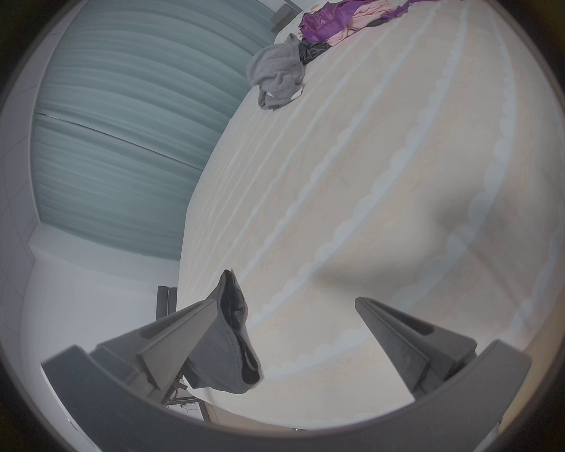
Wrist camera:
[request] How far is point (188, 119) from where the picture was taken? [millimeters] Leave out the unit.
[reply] 1056
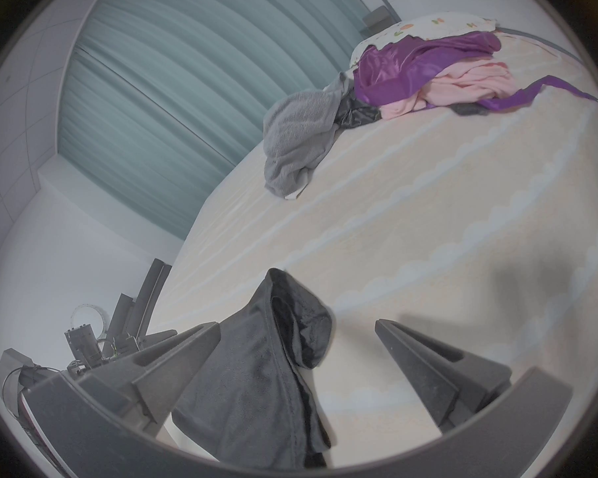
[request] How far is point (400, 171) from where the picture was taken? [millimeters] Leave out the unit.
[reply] 166
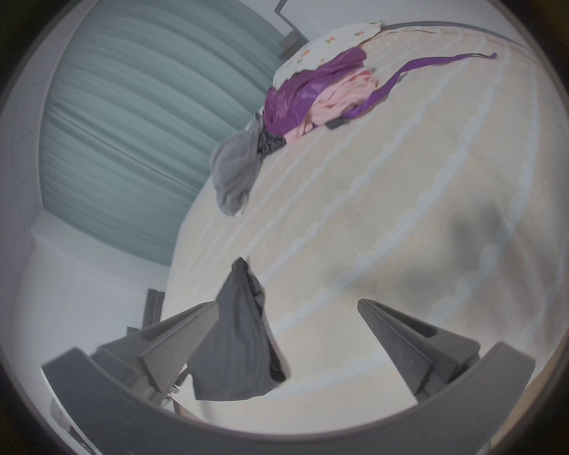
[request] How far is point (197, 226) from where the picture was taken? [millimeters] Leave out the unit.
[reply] 732
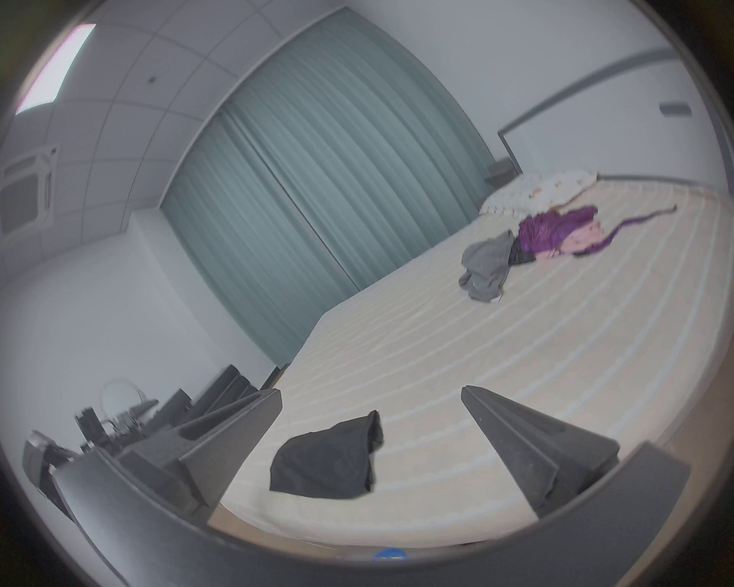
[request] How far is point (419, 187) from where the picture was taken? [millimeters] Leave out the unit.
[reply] 1496
